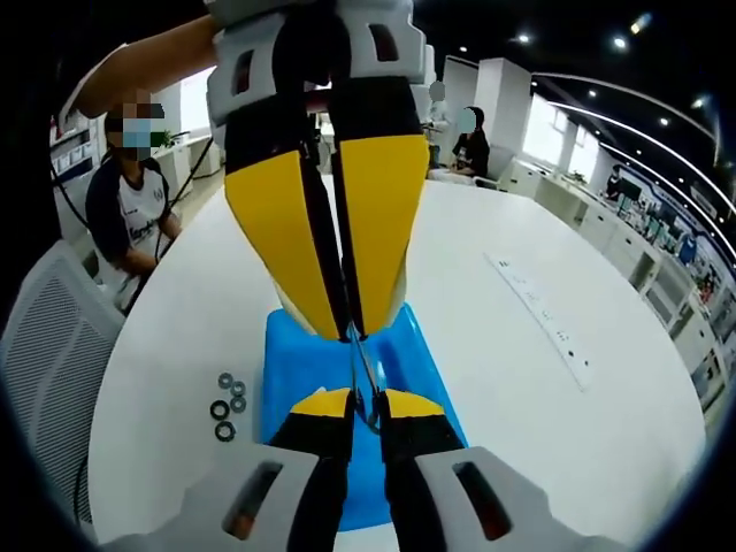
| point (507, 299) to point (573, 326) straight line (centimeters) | 13.0 |
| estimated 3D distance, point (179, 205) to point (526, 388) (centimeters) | 348.3 |
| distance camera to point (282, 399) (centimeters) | 17.2 |
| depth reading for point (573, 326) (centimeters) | 27.9 |
